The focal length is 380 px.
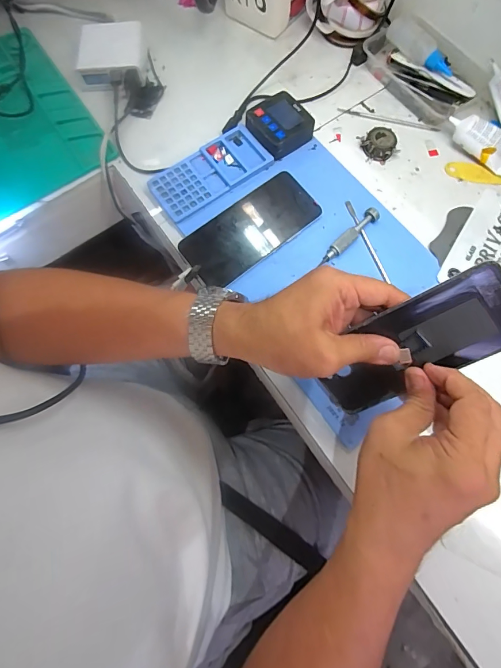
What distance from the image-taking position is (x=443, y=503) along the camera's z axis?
25.9 cm

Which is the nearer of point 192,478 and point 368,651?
point 368,651

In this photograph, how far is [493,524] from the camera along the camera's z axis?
0.39 m

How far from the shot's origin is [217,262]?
16.77 inches

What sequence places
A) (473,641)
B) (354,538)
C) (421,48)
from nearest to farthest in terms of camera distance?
(354,538) → (473,641) → (421,48)

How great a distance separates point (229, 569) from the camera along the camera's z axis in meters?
0.49

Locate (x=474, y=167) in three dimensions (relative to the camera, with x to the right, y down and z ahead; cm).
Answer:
(29.5, -22.2, 45.6)

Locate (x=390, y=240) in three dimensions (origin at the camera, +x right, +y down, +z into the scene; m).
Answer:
(0.169, -0.117, 0.437)

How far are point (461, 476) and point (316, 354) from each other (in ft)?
0.37

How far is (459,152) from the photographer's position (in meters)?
0.46

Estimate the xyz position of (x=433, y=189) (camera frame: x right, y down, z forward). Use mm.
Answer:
(239, -193, 459)

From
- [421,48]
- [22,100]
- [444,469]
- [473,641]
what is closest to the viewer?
[444,469]

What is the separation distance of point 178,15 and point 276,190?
0.38 m

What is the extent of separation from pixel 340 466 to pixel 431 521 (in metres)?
0.13

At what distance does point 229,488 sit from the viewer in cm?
52.7

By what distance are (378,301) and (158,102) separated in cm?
43.3

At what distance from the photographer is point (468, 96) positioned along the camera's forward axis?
0.45 meters

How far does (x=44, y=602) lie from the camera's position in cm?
21.9

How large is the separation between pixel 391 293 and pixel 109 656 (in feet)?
0.87

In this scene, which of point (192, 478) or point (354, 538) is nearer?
point (354, 538)

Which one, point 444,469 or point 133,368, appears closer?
point 444,469

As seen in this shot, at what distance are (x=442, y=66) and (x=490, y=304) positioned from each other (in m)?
0.40

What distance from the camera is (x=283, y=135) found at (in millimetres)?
436
